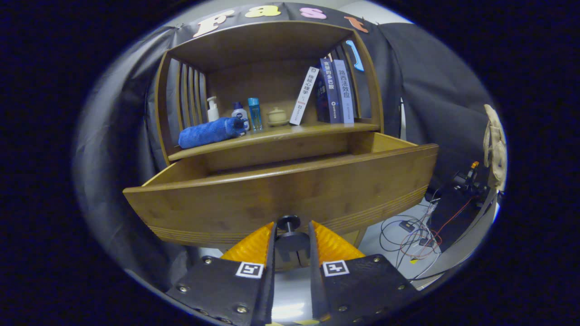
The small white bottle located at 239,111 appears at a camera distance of 501 mm.
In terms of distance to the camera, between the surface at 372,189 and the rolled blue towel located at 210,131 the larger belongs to the rolled blue towel located at 210,131.
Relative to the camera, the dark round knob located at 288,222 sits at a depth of 142 mm.
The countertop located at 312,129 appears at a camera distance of 332 mm.
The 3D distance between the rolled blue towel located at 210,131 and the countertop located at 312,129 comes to 245 mm.
